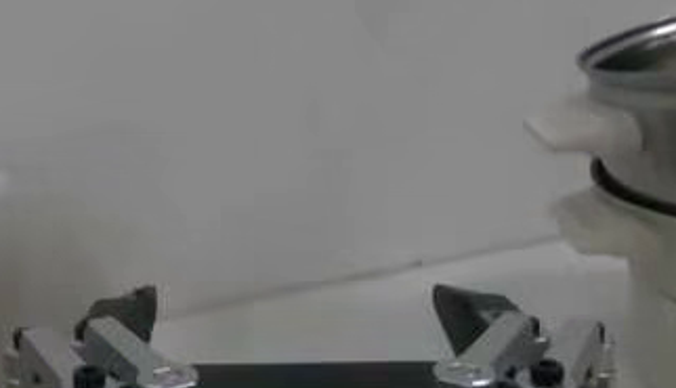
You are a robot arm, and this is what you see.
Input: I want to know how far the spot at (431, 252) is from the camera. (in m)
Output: 0.752 m
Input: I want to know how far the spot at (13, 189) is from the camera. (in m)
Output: 0.725 m
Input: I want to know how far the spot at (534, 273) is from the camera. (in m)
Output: 0.677 m
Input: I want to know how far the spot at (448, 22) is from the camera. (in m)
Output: 0.692 m
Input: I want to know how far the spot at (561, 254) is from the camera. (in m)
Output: 0.705 m
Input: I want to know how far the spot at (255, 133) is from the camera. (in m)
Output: 0.715 m
